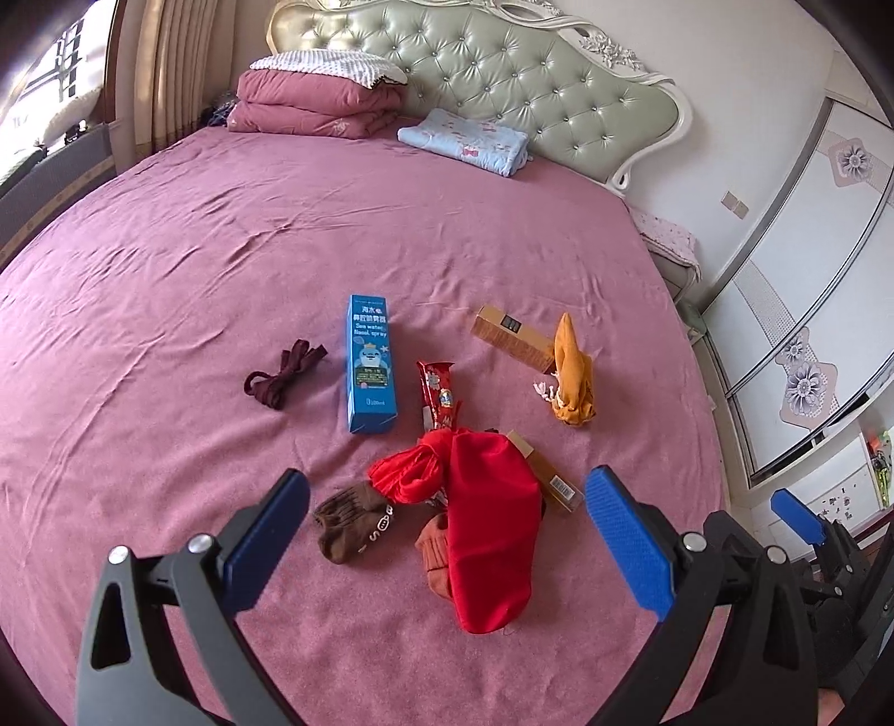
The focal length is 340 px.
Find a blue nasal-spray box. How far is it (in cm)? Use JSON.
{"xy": [370, 374], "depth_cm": 36.7}
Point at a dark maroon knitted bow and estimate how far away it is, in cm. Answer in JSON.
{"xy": [296, 361], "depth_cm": 38.1}
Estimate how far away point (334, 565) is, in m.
0.28
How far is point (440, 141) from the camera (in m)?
1.04
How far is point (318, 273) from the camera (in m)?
0.51
